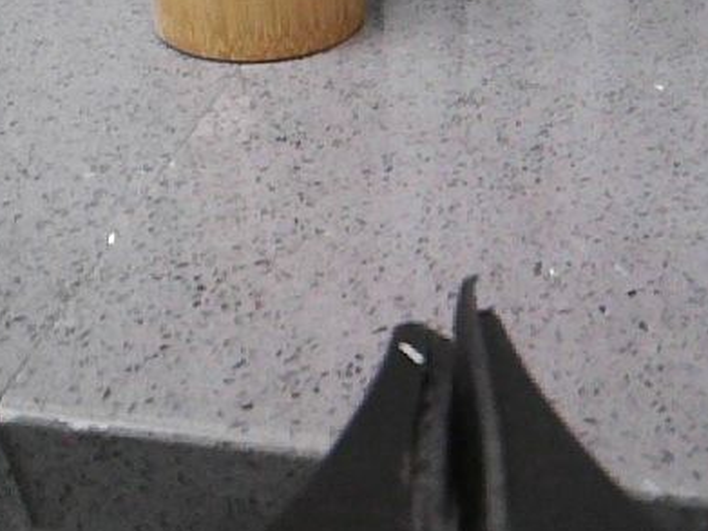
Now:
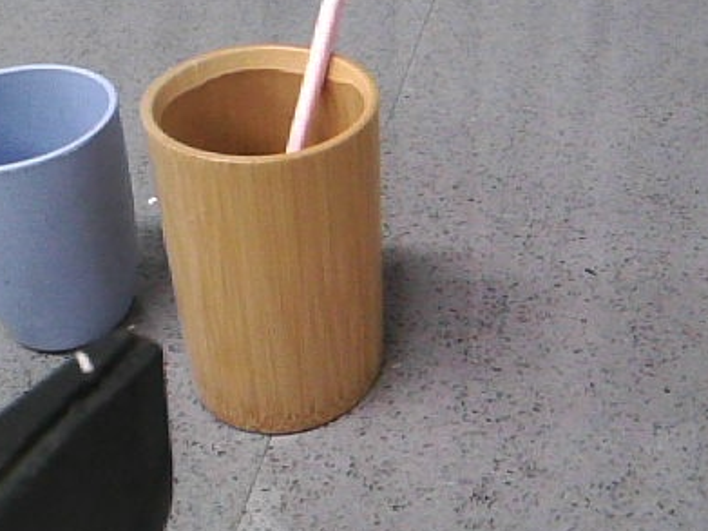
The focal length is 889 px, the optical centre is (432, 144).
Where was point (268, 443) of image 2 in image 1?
[238, 68]
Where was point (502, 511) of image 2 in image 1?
[491, 110]
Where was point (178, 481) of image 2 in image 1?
[137, 91]
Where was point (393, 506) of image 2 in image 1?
[373, 107]
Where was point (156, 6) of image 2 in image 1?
out of view
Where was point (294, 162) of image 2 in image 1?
out of view
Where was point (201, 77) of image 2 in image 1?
out of view
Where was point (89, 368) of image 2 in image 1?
on the gripper
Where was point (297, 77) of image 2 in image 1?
out of view
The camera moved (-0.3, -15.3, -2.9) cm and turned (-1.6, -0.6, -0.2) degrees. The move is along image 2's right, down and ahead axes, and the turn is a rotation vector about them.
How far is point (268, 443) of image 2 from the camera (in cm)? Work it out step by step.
Match in image 1: (238, 68)
Lens distortion: small
Corrected for the turn = (238, 68) rotated by (1.6, 0.6, 0.2) degrees = (248, 42)
Disparity in y = 42 - 443 = -401 px
Pixels from centre = 42 - 144 = -102 px
Depth = (focal length × move down - pixels from centre × move ahead) / disparity = (889 × (-15.3) - (-102) × (-2.9)) / (-401) = (-13601.7 - 295.8) / (-401) = -13897.5 / (-401) = 34.7 cm
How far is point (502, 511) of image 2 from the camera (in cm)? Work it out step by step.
Match in image 1: (491, 110)
Lens distortion: small
Corrected for the turn = (491, 110) rotated by (1.6, 0.6, 0.2) degrees = (501, 85)
Disparity in y = 85 - 511 = -426 px
Pixels from centre = 85 - 144 = -59 px
Depth = (focal length × move down - pixels from centre × move ahead) / disparity = (889 × (-15.3) - (-59) × (-2.9)) / (-426) = (-13601.7 - 171.1) / (-426) = -13772.8 / (-426) = 32.3 cm
